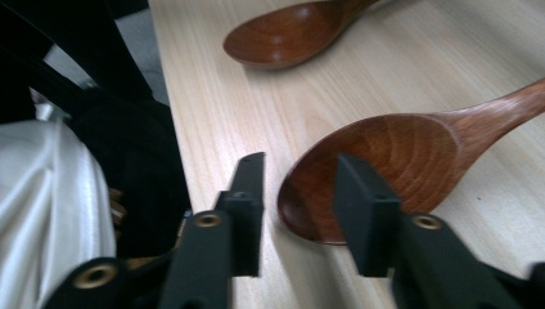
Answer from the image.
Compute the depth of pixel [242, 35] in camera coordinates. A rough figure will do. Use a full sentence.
In this image, the depth of pixel [242, 35] is roughly 15 cm.
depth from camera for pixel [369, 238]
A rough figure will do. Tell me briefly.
The scene depth at pixel [369, 238] is 7 cm.
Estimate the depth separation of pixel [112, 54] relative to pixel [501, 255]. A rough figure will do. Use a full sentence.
How much farther pixel [112, 54] is than pixel [501, 255] from the camera: 29 cm.
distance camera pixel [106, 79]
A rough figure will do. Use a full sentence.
From where the picture was taken, pixel [106, 79] is about 40 cm away.
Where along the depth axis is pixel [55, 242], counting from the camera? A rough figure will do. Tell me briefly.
Pixel [55, 242] lies at roughly 16 cm from the camera.
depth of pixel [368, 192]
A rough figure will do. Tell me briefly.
From the lens, pixel [368, 192] is about 7 cm away.
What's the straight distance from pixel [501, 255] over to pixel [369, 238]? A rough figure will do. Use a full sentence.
The segment joining pixel [501, 255] and pixel [369, 238] has a length of 6 cm.
